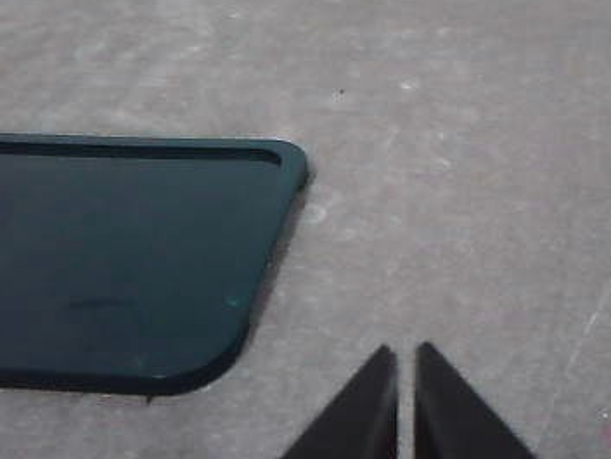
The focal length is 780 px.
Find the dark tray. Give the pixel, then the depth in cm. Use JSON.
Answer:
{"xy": [40, 255], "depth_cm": 35.4}

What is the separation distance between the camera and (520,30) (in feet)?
1.686

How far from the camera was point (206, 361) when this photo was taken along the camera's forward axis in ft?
0.944

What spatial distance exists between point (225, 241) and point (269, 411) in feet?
0.315

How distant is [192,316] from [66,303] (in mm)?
52

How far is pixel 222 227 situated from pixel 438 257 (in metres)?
0.098

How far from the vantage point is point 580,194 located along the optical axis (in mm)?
356

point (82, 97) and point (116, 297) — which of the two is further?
point (82, 97)

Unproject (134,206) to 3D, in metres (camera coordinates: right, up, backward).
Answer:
(-0.079, 0.011, -0.378)

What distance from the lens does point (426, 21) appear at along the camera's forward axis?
540 millimetres

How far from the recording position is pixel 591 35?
497 mm

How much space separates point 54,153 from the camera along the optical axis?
425 millimetres

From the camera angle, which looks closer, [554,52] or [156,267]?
[156,267]

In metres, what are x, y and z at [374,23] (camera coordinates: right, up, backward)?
(0.048, 0.146, -0.544)

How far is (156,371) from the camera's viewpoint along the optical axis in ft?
0.938

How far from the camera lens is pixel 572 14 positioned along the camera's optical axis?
0.530 m

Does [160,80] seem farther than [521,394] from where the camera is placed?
Yes

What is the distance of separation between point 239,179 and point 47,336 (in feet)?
0.388
